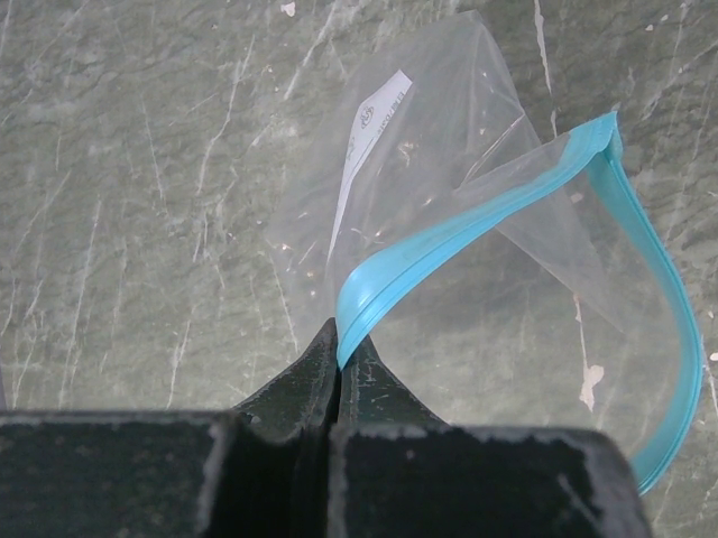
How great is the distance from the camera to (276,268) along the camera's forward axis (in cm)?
38.5

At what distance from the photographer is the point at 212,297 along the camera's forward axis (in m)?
0.398

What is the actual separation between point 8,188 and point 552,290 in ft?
1.547

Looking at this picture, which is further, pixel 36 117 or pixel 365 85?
pixel 36 117

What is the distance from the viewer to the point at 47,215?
42.9cm

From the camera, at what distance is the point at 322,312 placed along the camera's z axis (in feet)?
1.241

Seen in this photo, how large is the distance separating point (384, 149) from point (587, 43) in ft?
0.516

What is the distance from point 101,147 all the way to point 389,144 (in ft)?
0.818

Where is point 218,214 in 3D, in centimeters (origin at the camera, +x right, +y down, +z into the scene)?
(-11.4, -4.4, 39.4)

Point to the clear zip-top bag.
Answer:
(432, 123)

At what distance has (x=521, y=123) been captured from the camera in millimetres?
340

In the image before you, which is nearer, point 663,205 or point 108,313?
point 663,205

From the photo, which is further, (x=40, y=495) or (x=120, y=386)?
(x=120, y=386)

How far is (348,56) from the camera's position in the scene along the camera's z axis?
0.366m

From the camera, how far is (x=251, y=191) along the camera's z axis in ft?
1.270

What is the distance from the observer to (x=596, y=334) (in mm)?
336

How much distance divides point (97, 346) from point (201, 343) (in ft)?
0.332

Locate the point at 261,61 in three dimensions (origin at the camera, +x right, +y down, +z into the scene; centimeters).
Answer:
(-7.6, -16.3, 38.1)
